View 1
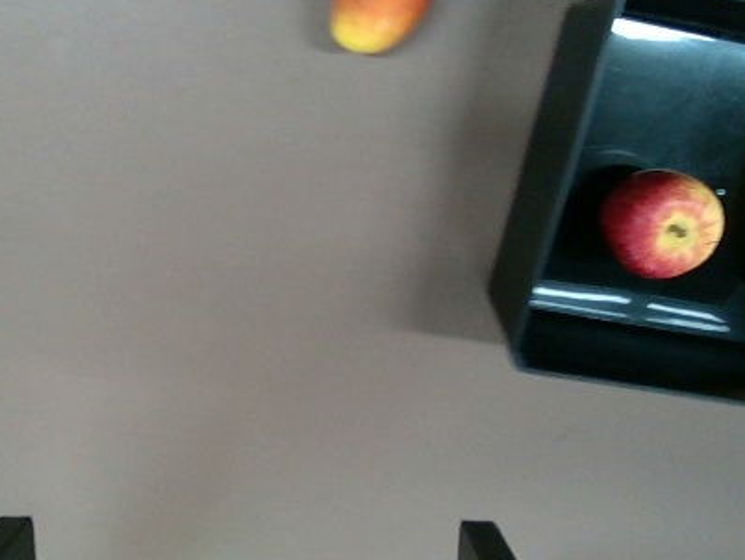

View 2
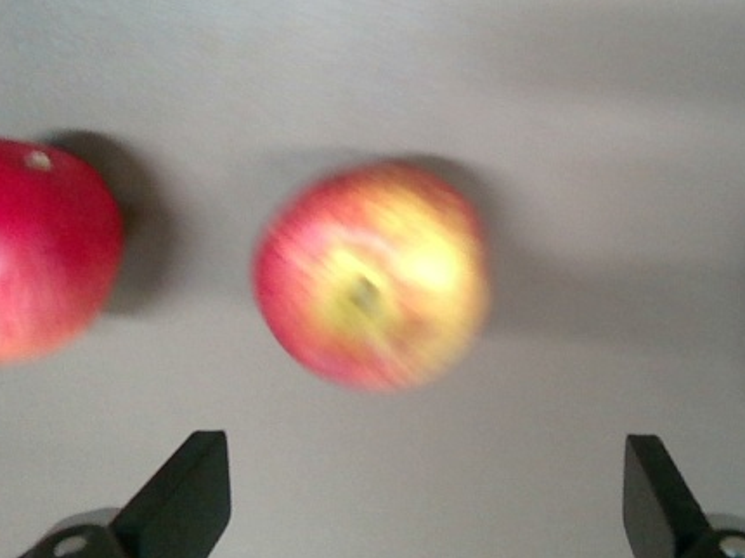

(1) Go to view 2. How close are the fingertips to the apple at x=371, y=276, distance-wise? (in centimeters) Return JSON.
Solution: {"estimate_cm": 6.0}
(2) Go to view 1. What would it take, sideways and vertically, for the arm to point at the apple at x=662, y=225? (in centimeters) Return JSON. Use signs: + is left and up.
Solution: {"left_cm": -25.3, "up_cm": 7.5}
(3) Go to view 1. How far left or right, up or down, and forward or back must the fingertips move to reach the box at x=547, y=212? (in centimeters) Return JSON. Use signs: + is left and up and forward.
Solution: {"left_cm": -16.9, "up_cm": 8.3, "forward_cm": 29.1}
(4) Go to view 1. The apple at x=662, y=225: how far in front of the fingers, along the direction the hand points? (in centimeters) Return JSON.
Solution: {"estimate_cm": 31.2}
